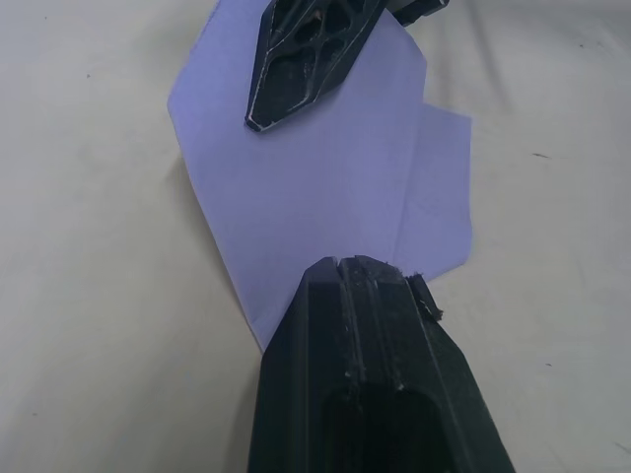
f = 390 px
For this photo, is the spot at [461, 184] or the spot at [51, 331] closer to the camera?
the spot at [51, 331]
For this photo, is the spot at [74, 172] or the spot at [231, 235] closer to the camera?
the spot at [231, 235]
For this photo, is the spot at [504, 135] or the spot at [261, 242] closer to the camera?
the spot at [261, 242]
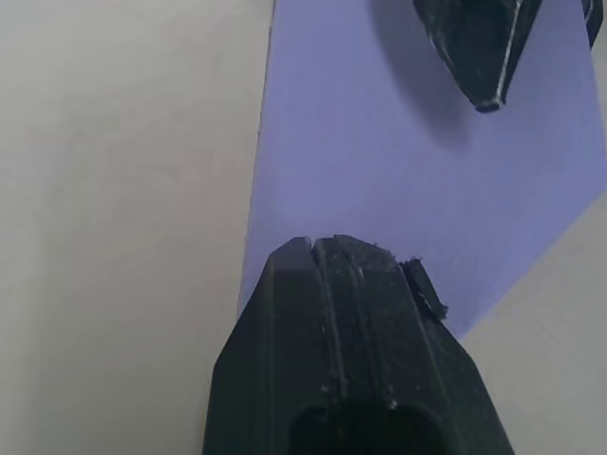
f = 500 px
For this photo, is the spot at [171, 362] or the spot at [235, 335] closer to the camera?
the spot at [235, 335]
